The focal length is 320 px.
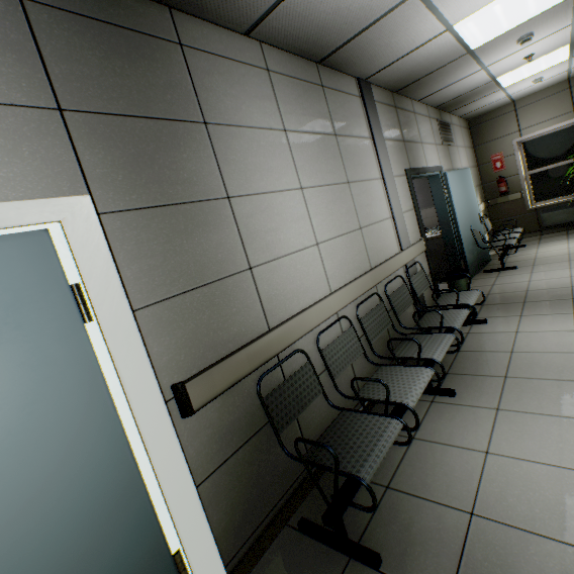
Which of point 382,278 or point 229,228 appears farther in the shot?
point 382,278

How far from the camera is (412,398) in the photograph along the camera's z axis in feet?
7.34

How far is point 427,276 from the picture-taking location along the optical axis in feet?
15.2

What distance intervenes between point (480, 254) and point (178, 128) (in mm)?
6470

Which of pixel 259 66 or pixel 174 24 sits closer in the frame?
pixel 174 24

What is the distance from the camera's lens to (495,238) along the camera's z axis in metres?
6.73

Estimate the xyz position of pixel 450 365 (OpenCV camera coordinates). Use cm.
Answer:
(170, 81, 338)

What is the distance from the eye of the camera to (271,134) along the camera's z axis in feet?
8.19

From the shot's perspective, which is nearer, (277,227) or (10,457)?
(10,457)

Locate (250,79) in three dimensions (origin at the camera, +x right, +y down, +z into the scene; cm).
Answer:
(-28, -157, 239)

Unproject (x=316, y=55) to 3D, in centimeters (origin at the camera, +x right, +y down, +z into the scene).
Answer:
(28, -217, 293)

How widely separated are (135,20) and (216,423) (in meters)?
2.32

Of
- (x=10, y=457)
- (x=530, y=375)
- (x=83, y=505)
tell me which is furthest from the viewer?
(x=530, y=375)

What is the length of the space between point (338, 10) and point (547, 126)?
7590 millimetres

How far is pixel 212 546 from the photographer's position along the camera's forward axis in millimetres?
1742

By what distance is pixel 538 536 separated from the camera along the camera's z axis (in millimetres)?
1627

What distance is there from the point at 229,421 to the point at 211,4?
2585mm

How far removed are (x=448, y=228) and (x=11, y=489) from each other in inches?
251

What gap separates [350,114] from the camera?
11.5 feet

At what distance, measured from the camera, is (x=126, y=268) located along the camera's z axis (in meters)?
1.60

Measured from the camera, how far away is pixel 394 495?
209cm

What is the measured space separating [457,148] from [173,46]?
691 cm

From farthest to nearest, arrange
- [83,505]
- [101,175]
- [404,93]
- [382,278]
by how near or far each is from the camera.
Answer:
[404,93] → [382,278] → [101,175] → [83,505]
